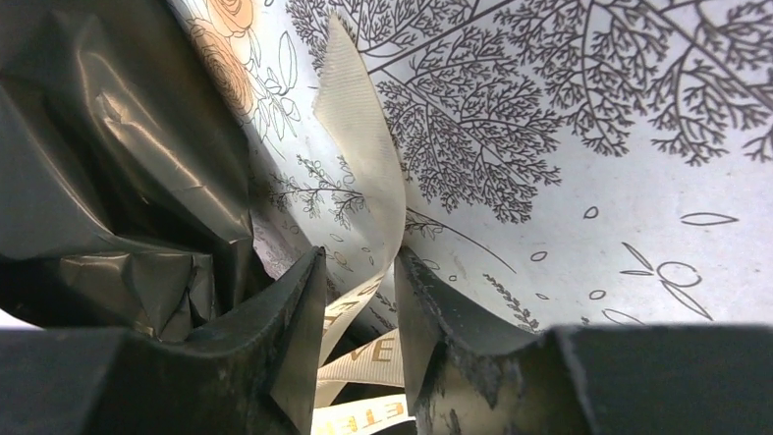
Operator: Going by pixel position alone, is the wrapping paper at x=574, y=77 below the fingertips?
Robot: no
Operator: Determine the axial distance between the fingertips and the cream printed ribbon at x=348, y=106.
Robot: about 2 cm
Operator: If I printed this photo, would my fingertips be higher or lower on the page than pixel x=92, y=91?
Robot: lower
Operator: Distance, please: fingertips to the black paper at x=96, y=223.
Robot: about 9 cm
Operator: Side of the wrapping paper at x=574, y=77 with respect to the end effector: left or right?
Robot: right
